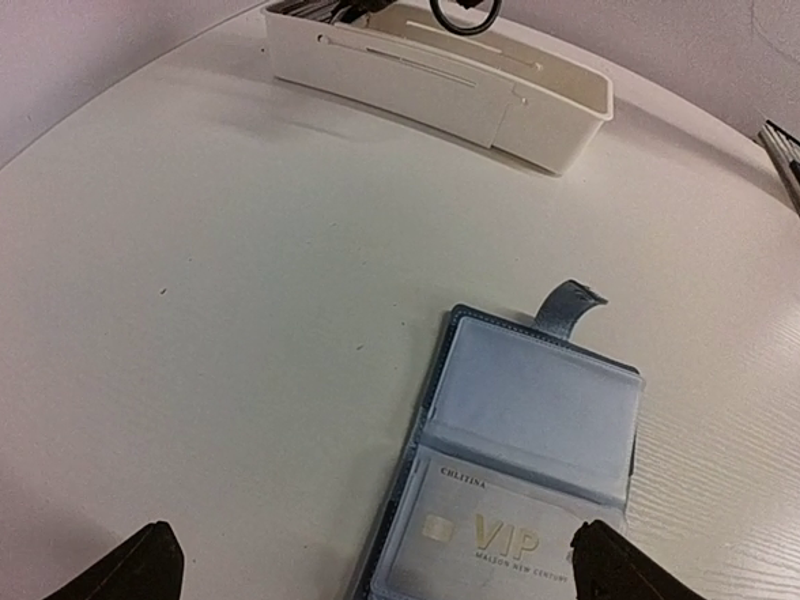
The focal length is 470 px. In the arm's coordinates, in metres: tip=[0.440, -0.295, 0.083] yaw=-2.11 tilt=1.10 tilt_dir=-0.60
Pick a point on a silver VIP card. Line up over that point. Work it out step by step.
Silver VIP card: pixel (483, 550)
Spot straight below the gripper: (350, 584)
Error right in the image ≈ 0.049 m
Error up in the image ≈ 0.012 m
Image right, in the arm's axes = (cos(yaw), sin(yaw)) = (cos(-2.11), sin(-2.11)) = (-0.513, -0.858)
Image up, in the arm's axes = (-sin(yaw), cos(yaw)) = (0.858, -0.513)
Move = error right · image right + error up · image up = 0.049 · (-0.513, -0.858) + 0.012 · (0.858, -0.513) = (-0.015, -0.048) m
Target = tip + move = (0.440, -0.295) + (-0.015, -0.048) = (0.425, -0.343) m
Distance to move = √((-0.015)² + (-0.048)²) = 0.050 m
Already lined up (within 0.02 m)? 0.050 ≥ 0.02, so no
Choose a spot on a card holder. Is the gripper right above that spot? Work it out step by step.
Card holder: pixel (519, 449)
Spot straight below the gripper: (350, 584)
Error right in the image ≈ 0.068 m
Error up in the image ≈ 0.054 m
Image right, in the arm's axes = (cos(yaw), sin(yaw)) = (cos(-2.11), sin(-2.11)) = (-0.513, -0.858)
Image up, in the arm's axes = (-sin(yaw), cos(yaw)) = (0.858, -0.513)
Move = error right · image right + error up · image up = 0.068 · (-0.513, -0.858) + 0.054 · (0.858, -0.513) = (0.011, -0.086) m
Target = tip + move = (0.440, -0.295) + (0.011, -0.086) = (0.451, -0.381) m
Distance to move = √(0.011² + (-0.086)²) = 0.087 m
Lined up (within 0.02 m)? 0.087 ≥ 0.02, so no
